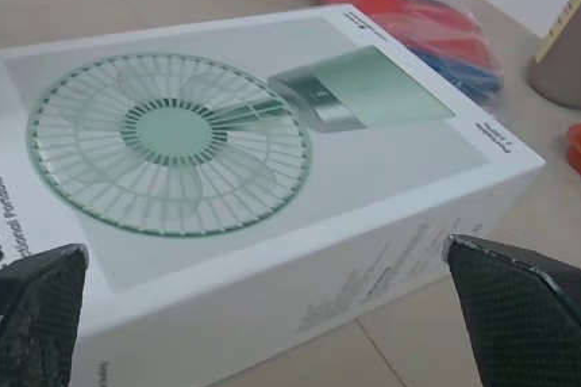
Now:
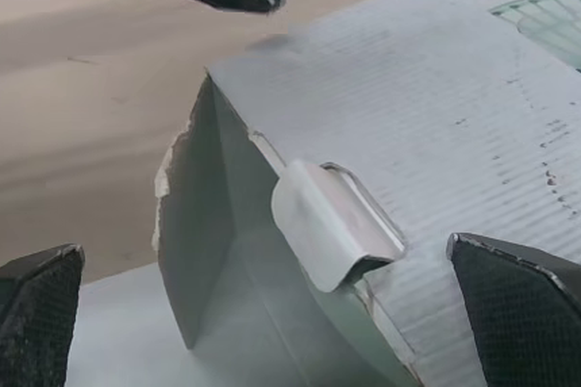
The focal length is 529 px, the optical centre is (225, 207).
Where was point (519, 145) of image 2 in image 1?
[86, 157]
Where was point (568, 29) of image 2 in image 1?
[147, 79]
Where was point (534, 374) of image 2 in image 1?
on the gripper
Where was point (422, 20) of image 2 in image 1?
[55, 63]
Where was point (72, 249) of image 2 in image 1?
on the gripper
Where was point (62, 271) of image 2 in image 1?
on the gripper
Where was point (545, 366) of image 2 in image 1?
on the gripper
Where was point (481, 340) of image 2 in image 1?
on the gripper
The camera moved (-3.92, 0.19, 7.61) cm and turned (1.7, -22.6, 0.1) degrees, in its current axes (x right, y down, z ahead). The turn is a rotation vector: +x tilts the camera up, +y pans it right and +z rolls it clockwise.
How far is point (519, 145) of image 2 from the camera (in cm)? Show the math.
Same point in image 1: (86, 157)
Lens distortion: small
With the camera's turn undone = (86, 157) rotated by (-1.7, 22.6, -0.1) degrees = (298, 174)
Parallax in x = 298 - 519 = -221 px
Pixels from centre = 298 - 225 = 73 px
Depth = (focal length * move right - pixels from centre * move ahead) / parallax = (529 * (-3.92) - 73 * 7.61) / (-221) = (-2073.68 - 555.53) / (-221) = -2629.21 / (-221) = 11.9 cm
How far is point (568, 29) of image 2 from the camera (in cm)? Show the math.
Same point in image 1: (147, 79)
Lens distortion: small
With the camera's turn undone = (147, 79) rotated by (-1.7, 22.6, -0.1) degrees = (359, 93)
Parallax in x = 359 - 568 = -209 px
Pixels from centre = 359 - 225 = 134 px
Depth = (focal length * move right - pixels from centre * move ahead) / parallax = (529 * (-3.92) - 134 * 7.61) / (-209) = (-2073.68 - 1019.74) / (-209) = -3093.42 / (-209) = 14.8 cm
